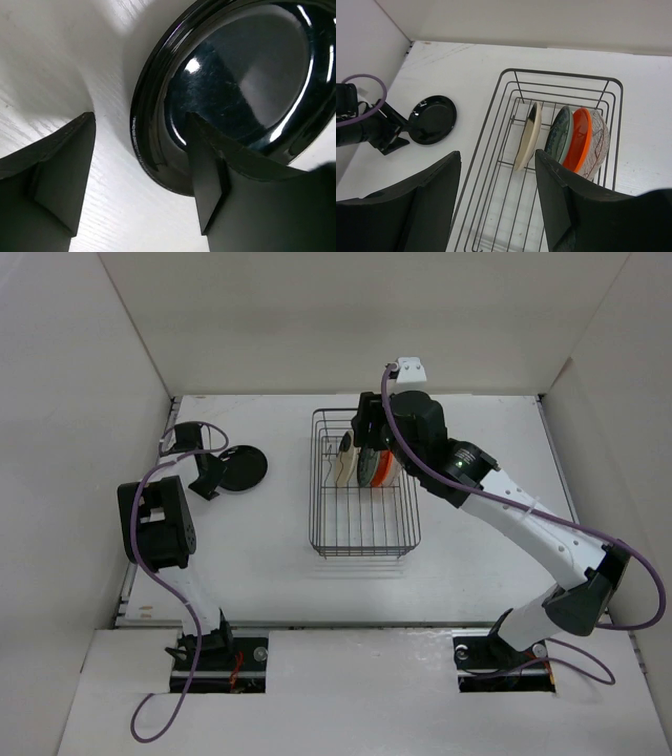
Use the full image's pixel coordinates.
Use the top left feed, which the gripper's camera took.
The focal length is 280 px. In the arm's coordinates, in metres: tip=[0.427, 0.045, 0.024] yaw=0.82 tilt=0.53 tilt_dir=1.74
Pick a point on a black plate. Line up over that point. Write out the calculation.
Black plate: at (252, 63)
Going straight down, the gripper lands at: (138, 117)
Gap right in the image ≈ 0.067 m
Gap up in the image ≈ 0.023 m
Image right, in the arm's axes = (cos(yaw), sin(yaw)) = (cos(0.82), sin(0.82)) = (0.682, 0.731)
Image up, in the arm's axes = (-sin(yaw), cos(yaw)) = (-0.731, 0.682)
Move = gap right · image right + gap up · image up = 0.067 · (0.682, 0.731) + 0.023 · (-0.731, 0.682) = (0.029, 0.065) m
Target = tip + move = (0.427, 0.045) + (0.029, 0.065) = (0.456, 0.110) m
Length of the move = √(0.029² + 0.065²) = 0.071 m
Lined up to begin with (within 0.02 m)? 0.071 ≥ 0.02, so no
